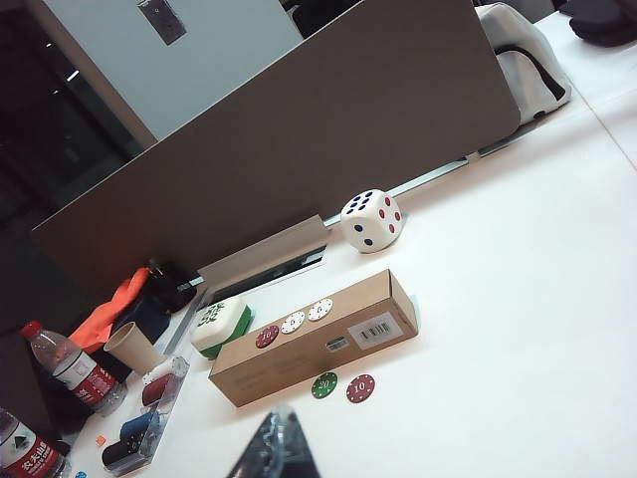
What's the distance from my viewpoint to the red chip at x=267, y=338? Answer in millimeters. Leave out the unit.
623
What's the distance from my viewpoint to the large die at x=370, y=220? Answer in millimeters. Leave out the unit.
748
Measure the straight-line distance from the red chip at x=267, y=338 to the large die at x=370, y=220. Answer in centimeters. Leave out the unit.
26.0
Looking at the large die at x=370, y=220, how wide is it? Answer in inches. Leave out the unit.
4.3
